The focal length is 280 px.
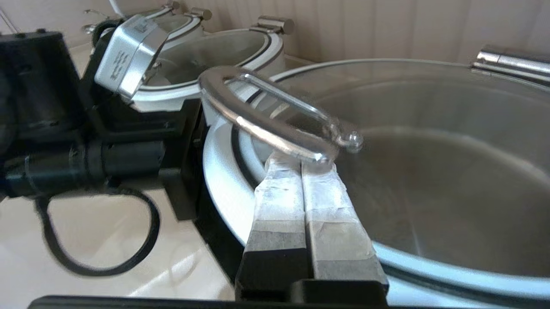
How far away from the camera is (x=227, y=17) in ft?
2.942

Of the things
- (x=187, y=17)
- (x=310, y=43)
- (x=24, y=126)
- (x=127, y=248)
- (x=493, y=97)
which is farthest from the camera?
(x=187, y=17)

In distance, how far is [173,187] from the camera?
0.186 metres

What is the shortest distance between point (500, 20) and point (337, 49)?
11.60 inches

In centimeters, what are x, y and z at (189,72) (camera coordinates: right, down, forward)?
(-19.2, -18.2, 60.5)

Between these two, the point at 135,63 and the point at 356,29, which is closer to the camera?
the point at 135,63

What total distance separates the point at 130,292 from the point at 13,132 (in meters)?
0.217

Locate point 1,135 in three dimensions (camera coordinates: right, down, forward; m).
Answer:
(-0.182, -0.013, 0.181)

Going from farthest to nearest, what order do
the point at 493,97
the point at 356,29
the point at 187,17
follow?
1. the point at 187,17
2. the point at 356,29
3. the point at 493,97

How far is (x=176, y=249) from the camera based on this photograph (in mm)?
349

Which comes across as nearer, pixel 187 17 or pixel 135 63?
pixel 135 63

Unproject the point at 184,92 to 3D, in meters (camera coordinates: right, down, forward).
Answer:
(-0.145, -0.100, 0.434)

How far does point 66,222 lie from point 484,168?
0.564 metres

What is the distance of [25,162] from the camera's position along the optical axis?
0.634 ft

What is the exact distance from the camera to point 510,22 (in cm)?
34.3

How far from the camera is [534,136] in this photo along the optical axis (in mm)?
260

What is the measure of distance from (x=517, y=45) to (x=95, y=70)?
46.6cm

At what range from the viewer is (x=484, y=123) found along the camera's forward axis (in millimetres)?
282

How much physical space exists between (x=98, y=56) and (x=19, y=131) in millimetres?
74

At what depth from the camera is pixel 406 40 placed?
462 mm

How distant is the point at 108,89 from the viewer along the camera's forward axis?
0.198m

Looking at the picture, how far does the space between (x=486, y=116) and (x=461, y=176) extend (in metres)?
0.066

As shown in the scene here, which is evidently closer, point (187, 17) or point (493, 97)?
point (493, 97)
